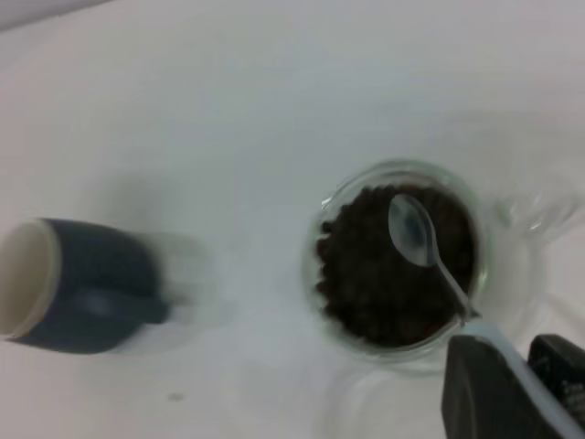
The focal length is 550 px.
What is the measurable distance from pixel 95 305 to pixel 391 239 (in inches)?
7.45

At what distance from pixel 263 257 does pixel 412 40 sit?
0.542 ft

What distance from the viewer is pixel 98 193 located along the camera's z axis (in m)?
0.473

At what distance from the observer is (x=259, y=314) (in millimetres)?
358

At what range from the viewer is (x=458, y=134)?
31.6cm

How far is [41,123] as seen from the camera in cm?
54.5

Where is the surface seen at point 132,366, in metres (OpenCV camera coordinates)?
(-0.112, 0.102, 0.403)

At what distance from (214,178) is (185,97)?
0.083 metres

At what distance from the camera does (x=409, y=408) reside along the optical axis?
29.5 cm

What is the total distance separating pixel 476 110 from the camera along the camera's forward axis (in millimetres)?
313

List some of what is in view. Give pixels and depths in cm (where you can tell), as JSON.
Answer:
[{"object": "blue spoon", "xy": [414, 230]}, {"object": "coffee beans", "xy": [392, 270], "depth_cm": 24.7}]

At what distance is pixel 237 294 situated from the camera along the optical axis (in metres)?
0.371

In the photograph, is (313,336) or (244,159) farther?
(244,159)

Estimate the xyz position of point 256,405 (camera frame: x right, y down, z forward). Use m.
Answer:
(-0.019, 0.111, 0.343)

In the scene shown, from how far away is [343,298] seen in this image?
0.833 ft

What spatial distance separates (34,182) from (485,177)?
16.18 inches

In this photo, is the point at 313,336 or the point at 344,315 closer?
the point at 344,315

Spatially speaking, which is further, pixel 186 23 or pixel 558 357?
pixel 186 23
